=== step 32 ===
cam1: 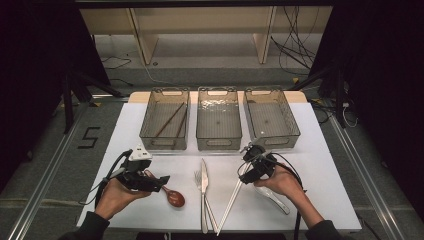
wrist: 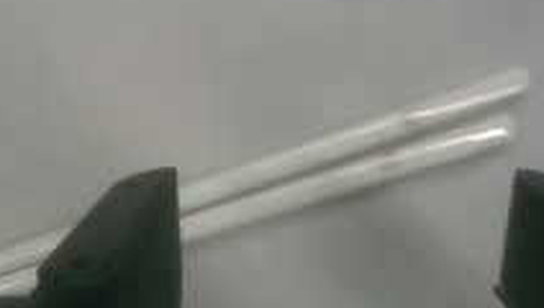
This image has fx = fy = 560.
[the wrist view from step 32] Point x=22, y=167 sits 15.1 cm from the camera.
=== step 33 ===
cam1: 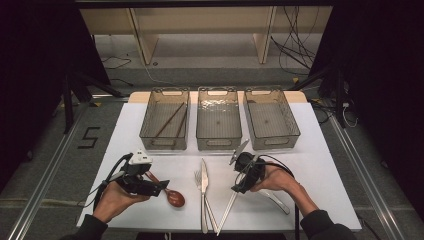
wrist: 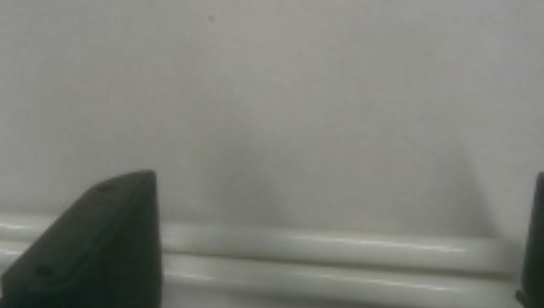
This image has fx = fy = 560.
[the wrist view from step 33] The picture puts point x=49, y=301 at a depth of 6.4 cm.
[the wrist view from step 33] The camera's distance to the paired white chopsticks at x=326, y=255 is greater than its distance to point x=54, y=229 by 4.4 cm.
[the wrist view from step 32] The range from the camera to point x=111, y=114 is 15.1 cm.
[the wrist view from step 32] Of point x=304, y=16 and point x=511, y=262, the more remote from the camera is point x=304, y=16.
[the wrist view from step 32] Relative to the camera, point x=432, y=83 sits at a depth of 14.6 cm.
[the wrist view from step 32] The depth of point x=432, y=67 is 14.6 cm.
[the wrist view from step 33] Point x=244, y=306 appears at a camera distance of 12.2 cm.
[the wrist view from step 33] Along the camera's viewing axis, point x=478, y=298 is 11.8 cm out.
